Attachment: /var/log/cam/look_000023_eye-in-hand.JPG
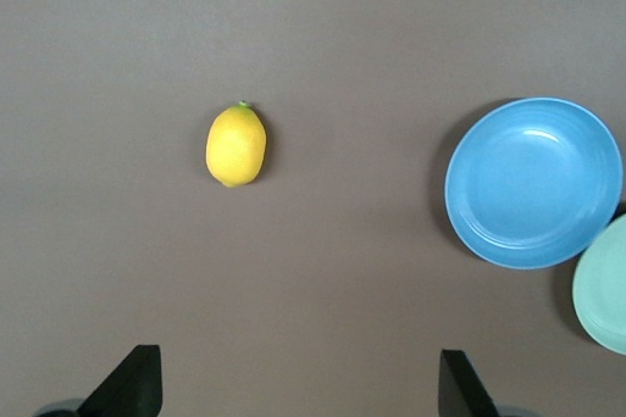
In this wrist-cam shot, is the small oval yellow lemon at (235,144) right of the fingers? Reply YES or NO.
NO
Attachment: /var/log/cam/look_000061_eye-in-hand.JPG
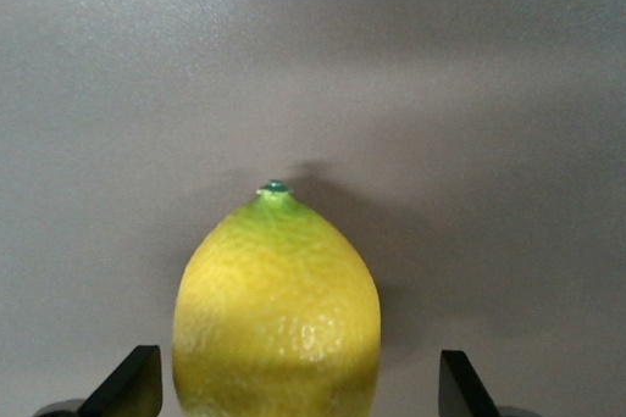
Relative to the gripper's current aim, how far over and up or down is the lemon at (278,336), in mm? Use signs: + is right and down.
(-2, -32)
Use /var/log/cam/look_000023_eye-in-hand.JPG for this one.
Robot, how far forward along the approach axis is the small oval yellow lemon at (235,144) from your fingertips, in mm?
331
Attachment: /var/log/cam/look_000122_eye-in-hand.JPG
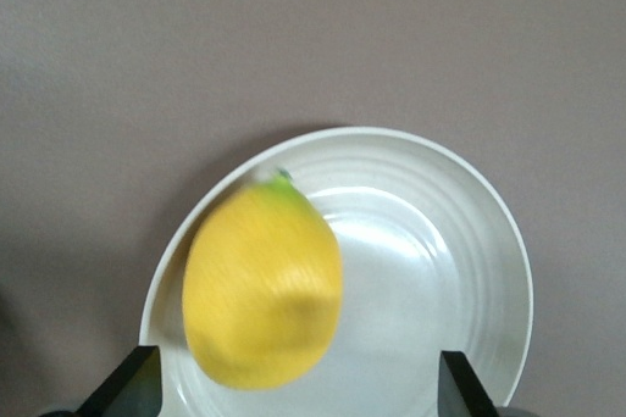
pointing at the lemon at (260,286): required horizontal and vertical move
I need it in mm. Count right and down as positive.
(-15, -28)
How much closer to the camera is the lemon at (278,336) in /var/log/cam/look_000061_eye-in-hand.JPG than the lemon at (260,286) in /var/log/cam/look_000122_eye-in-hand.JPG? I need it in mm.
59
